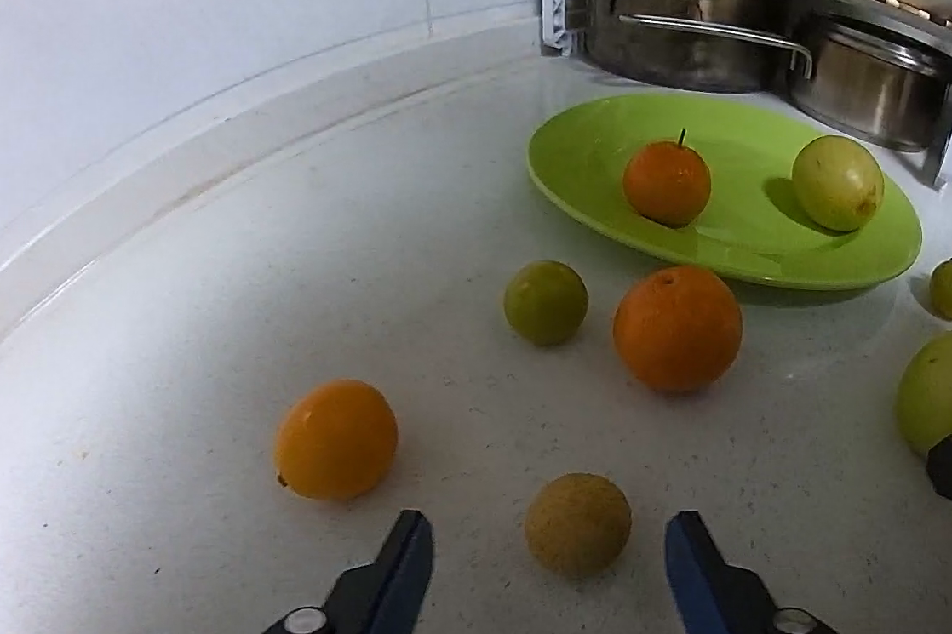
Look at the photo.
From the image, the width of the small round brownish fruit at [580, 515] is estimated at 2.4 cm.
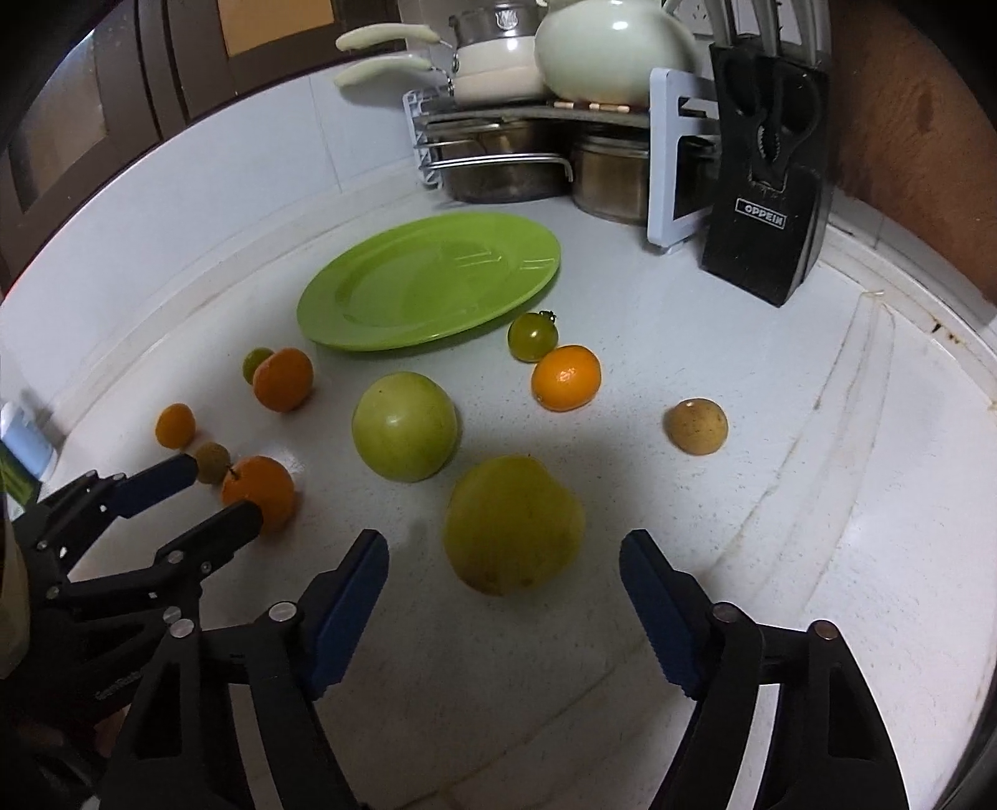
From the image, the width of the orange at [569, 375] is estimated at 3.5 cm.
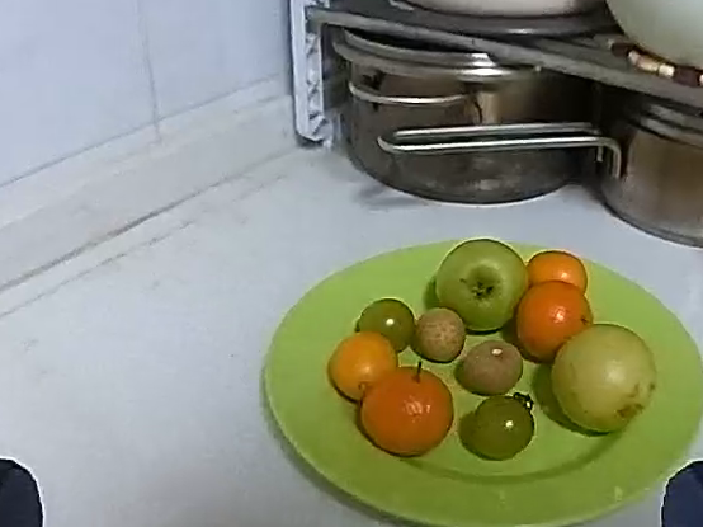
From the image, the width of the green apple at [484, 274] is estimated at 4.5 cm.
